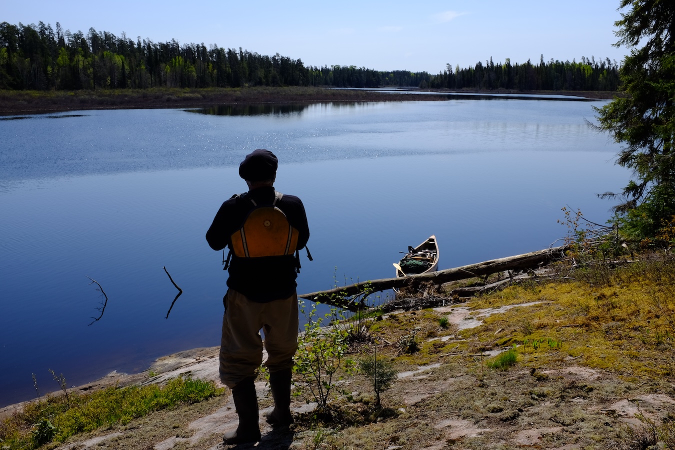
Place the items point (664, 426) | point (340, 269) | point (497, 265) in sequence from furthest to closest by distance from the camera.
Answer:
point (340, 269) > point (497, 265) > point (664, 426)

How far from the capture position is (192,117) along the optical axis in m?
62.4

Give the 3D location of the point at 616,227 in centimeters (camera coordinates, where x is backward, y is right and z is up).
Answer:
(-1066, 575, -5)

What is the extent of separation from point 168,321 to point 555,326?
857 cm

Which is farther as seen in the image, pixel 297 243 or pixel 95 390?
pixel 95 390

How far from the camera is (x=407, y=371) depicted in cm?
531

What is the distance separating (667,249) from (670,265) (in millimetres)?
1623

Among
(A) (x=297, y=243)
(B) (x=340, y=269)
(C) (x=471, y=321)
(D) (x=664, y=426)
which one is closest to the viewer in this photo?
(D) (x=664, y=426)

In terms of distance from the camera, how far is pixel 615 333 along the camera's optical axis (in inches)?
198

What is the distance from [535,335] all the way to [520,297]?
224 centimetres

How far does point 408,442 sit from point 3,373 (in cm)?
875

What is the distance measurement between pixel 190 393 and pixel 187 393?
34mm

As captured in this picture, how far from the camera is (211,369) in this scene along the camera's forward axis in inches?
278

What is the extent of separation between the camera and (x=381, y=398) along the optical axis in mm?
4613

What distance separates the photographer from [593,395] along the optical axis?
3.79 metres

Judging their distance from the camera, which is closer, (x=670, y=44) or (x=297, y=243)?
(x=297, y=243)

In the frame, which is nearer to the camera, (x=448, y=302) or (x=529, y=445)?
(x=529, y=445)

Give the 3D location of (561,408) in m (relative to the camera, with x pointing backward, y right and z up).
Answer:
(-3.67, 1.59, -1.31)

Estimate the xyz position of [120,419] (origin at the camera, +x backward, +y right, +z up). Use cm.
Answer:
(-539, -226, -203)

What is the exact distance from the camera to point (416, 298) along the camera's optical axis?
898 centimetres

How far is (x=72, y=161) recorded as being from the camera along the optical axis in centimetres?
3002

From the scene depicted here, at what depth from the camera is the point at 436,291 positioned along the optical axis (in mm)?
10086

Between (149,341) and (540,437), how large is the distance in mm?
9074
